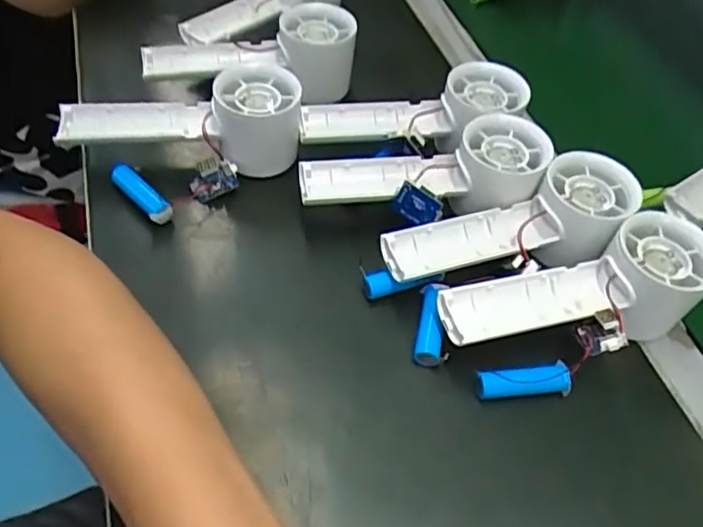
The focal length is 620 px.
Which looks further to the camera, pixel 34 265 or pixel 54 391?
pixel 34 265

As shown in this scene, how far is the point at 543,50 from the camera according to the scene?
0.720m

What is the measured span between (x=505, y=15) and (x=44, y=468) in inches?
39.08

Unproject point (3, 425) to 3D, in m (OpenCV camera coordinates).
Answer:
(-0.579, 0.269, 1.024)

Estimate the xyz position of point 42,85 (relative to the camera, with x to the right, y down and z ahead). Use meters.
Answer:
(-0.324, -0.187, 0.645)

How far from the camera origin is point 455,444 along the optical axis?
0.328 m

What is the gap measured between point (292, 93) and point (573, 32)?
0.450 m

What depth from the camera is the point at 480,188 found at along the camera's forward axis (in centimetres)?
38.9

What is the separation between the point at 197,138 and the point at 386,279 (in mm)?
161

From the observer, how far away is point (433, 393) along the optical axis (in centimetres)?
33.8

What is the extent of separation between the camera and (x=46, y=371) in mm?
254

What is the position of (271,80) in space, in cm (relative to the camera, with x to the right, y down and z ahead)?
(-5.4, -12.3, 41.5)

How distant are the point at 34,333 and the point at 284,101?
218mm

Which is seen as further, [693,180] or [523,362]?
[693,180]

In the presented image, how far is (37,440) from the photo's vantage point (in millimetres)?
1031

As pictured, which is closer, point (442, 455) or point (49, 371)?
point (49, 371)

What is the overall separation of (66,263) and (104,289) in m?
0.024

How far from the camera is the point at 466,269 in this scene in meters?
0.366

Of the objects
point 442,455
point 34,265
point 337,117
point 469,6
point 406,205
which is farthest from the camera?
point 469,6

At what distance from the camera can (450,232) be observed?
38.0cm

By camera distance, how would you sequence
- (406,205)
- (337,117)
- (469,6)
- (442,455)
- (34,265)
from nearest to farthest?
(34,265) < (442,455) < (406,205) < (337,117) < (469,6)

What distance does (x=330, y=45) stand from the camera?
463 mm

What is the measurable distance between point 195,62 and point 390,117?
0.167 meters
